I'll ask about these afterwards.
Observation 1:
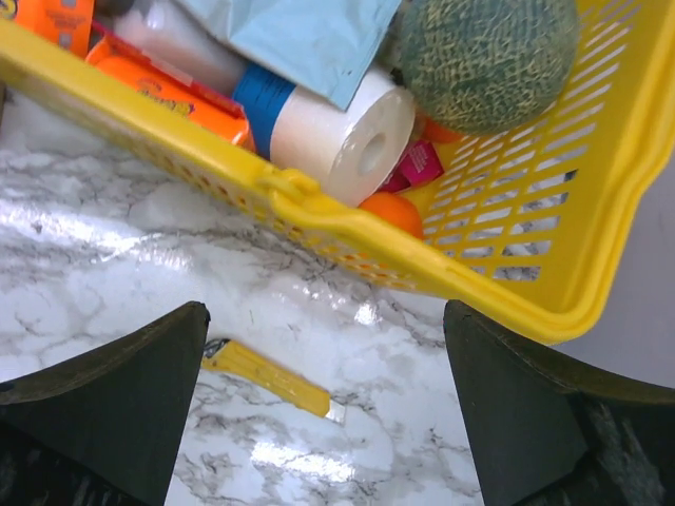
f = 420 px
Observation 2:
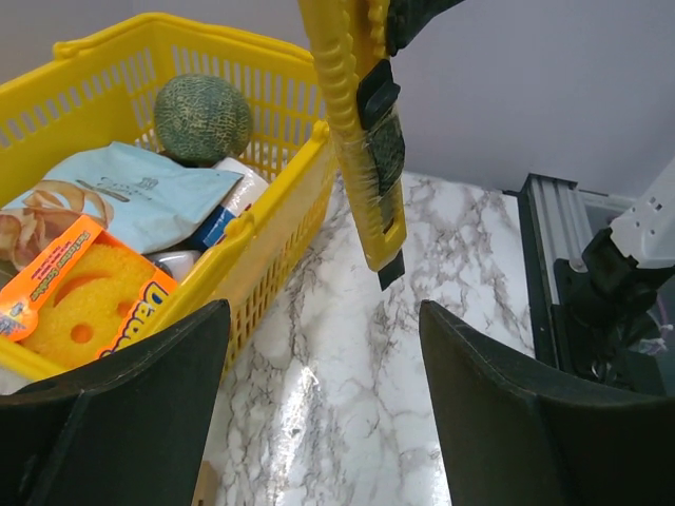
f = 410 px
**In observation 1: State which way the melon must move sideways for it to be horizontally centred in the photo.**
left

